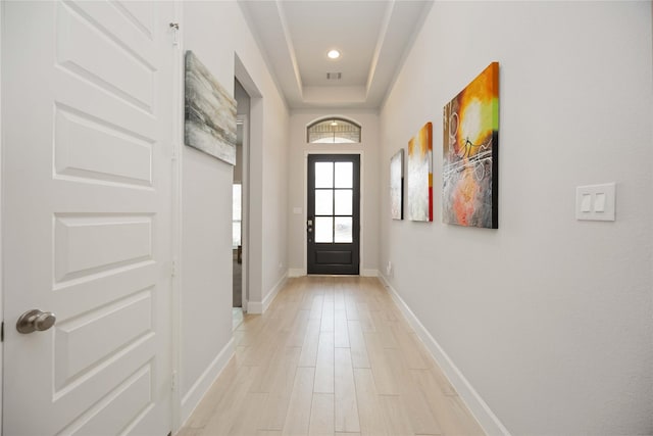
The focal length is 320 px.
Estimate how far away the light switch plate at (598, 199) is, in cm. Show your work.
Edge pixels: (575, 201), (615, 201)
Physical size ~ 12.1 cm
Size in the image = 615 - 575 = 40 px
Depth = focal length * physical size / size in the image = 320 * 12.1 / 40 = 96.8 cm
